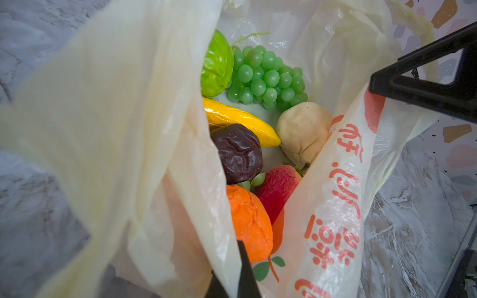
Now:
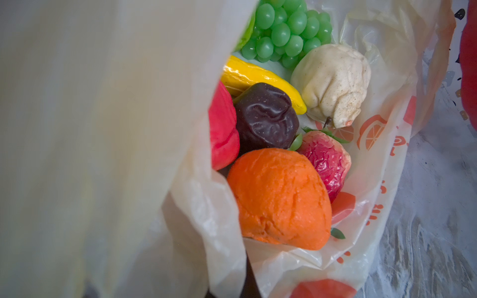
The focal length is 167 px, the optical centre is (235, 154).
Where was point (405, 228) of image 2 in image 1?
hidden
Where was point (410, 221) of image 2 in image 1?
hidden
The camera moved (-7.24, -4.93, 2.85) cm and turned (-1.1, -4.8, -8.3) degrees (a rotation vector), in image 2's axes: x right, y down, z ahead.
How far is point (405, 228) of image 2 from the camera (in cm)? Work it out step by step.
Match in image 1: hidden, so can't triangulate
Depth by eye ≈ 21.1 cm
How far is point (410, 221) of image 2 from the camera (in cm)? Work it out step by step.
Match in image 1: hidden, so can't triangulate
Depth by eye ≈ 21.8 cm
